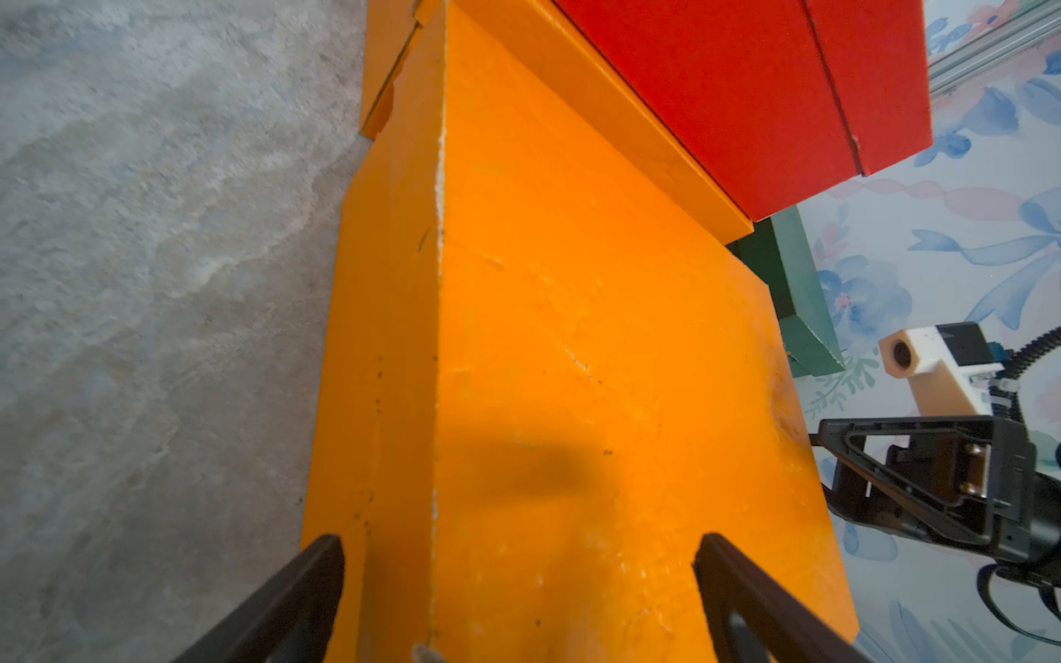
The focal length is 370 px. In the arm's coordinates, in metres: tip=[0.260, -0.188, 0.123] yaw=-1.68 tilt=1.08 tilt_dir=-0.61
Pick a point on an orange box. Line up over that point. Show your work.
Orange box: pixel (561, 417)
Spot straight below the gripper: (523, 548)
Offset right in the picture ~ 0.014 m
Offset up in the picture ~ 0.033 m
Picture right, in the arm's axes = (cos(yaw), sin(yaw)) = (cos(-1.68), sin(-1.68)) = (-0.109, -0.994)
Picture up, in the arm's axes = (-sin(yaw), cos(yaw)) = (0.994, -0.109)
Move = offset right * picture right + offset up * picture up = 0.014 * (-0.109, -0.994) + 0.033 * (0.994, -0.109) = (0.031, -0.018) m
New position = tip + move = (0.260, -0.188) + (0.031, -0.018) = (0.291, -0.206) m
Distance to move = sqrt(0.031**2 + (-0.018)**2) = 0.036 m
Lined up before moving (within 0.02 m)? 0.036 >= 0.02, so no
